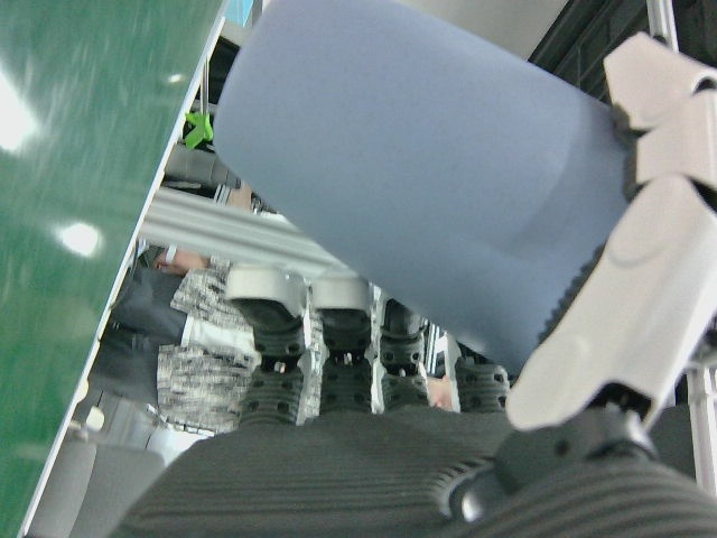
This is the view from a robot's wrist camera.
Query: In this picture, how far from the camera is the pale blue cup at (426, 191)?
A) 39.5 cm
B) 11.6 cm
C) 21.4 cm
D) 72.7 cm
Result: B) 11.6 cm
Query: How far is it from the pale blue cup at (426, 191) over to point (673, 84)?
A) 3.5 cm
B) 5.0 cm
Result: B) 5.0 cm
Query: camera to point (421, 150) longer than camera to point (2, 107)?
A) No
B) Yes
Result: A) No
